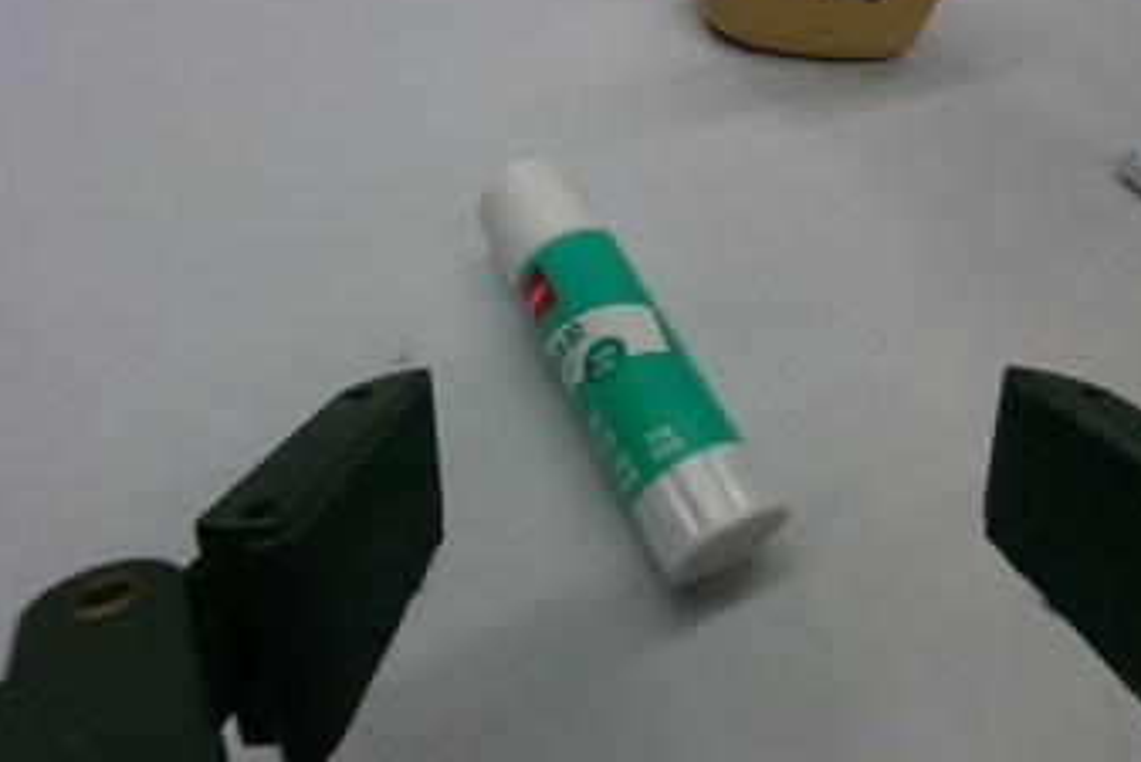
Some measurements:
Please report the distance between the lens and the glue stick. [inches]
=> The depth is 5.0 inches.
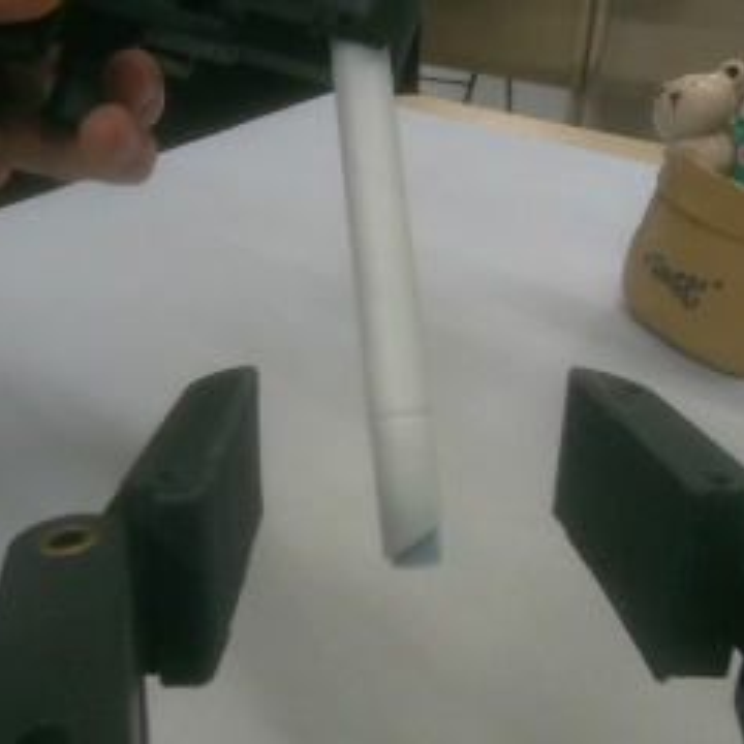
Please report the distance between the lens and the white pen. [inches]
=> The depth is 5.8 inches.
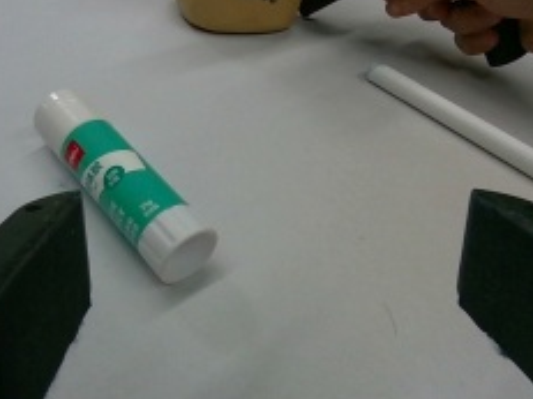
Please report the distance between the lens and the glue stick. [inches]
=> The depth is 7.0 inches.
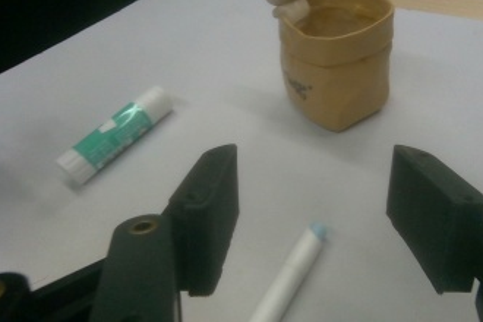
Please report the distance between the lens and the white pen. [inches]
=> The depth is 6.1 inches.
